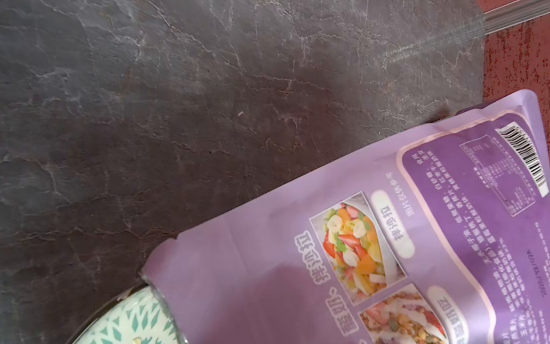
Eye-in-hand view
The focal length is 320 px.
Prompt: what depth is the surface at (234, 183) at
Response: It's roughly 24.6 cm from the lens.

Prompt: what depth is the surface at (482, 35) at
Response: It's roughly 64.0 cm from the lens.

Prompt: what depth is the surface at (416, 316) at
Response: It's roughly 12.0 cm from the lens.

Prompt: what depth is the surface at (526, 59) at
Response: It's roughly 63.8 cm from the lens.

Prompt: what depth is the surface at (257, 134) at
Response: It's roughly 26.2 cm from the lens.

